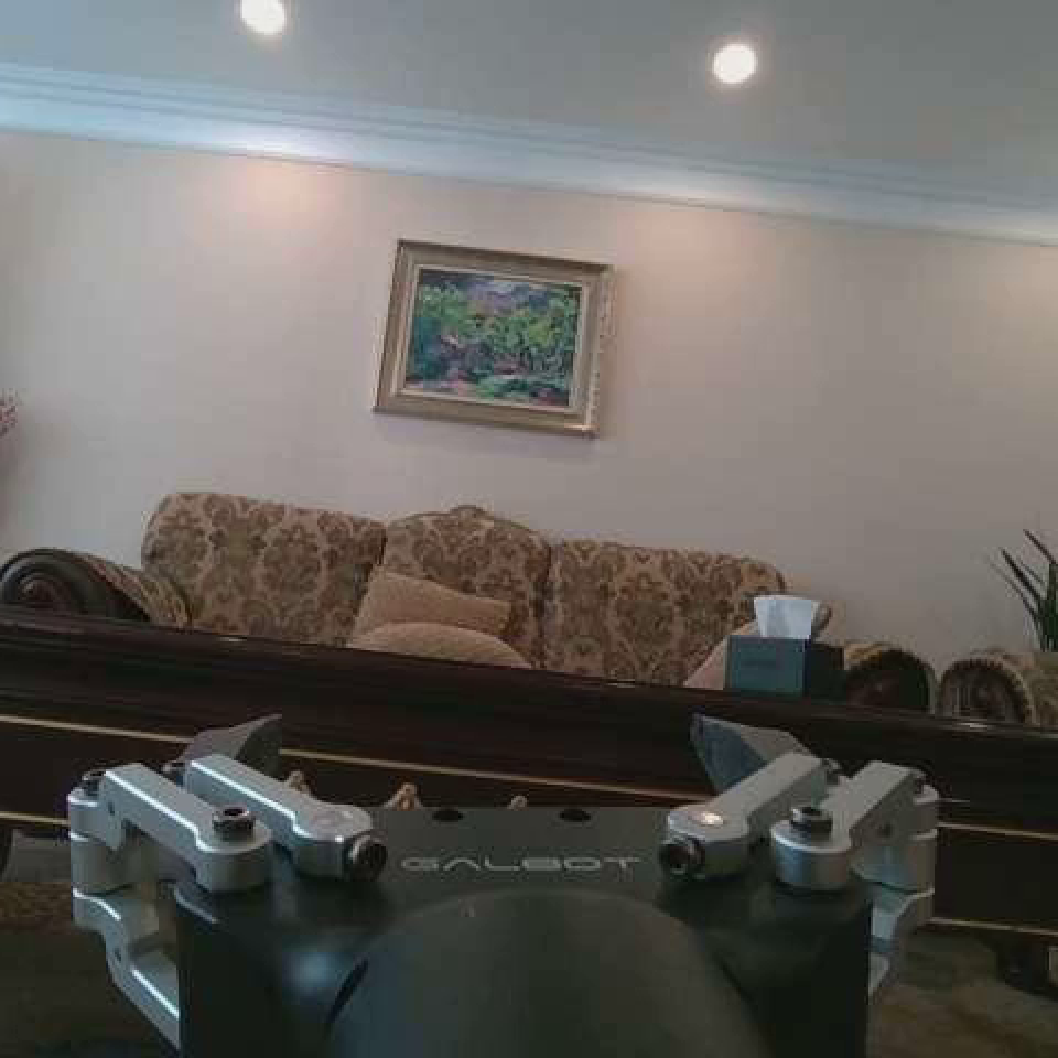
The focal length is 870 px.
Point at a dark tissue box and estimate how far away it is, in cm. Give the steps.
Location: (763, 666)
Endpoints: (729, 662), (843, 672)
Size in pixels = sqrt((843 - 729)**2 + (672 - 662)**2) = 114 px
Actual size ~ 15.9 cm
Depth = focal length * actual size / size in pixels = 870 * 15.9 / 114 = 121.3 cm
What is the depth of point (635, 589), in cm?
276.2
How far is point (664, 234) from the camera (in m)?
3.322
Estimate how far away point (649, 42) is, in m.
2.846
